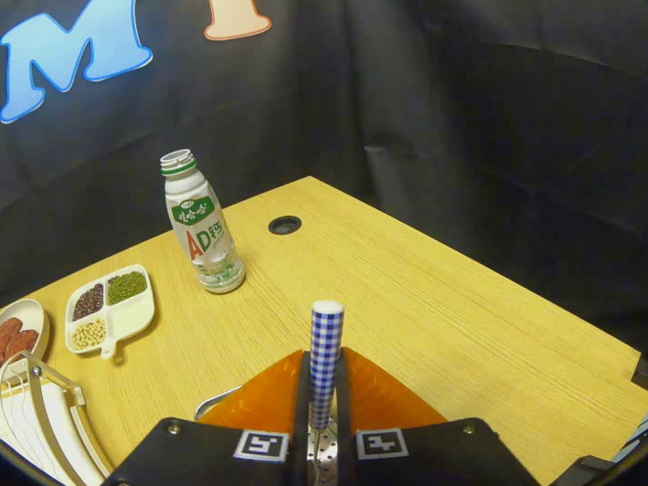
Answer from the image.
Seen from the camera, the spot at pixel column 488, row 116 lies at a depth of 0.53 metres.
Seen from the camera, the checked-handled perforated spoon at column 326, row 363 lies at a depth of 0.11 metres.
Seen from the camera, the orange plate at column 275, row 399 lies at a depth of 0.09 metres.
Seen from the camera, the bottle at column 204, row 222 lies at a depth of 0.30 metres.
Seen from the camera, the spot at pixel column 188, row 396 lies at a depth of 0.24 metres.
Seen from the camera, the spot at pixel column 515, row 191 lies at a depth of 0.59 metres.
